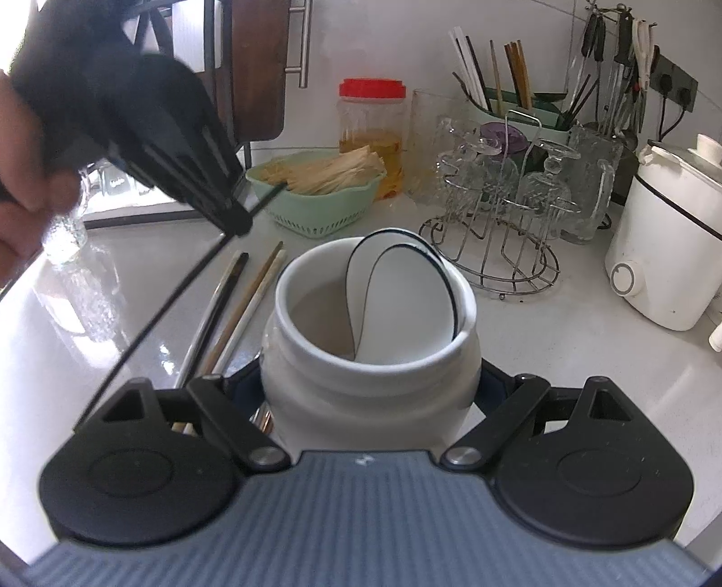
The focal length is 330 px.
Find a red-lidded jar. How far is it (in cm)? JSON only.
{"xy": [372, 104], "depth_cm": 38.8}
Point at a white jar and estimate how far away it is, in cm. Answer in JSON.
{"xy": [329, 402], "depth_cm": 8.2}
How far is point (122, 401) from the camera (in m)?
0.065
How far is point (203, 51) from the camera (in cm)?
26.7
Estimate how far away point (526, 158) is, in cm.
32.1
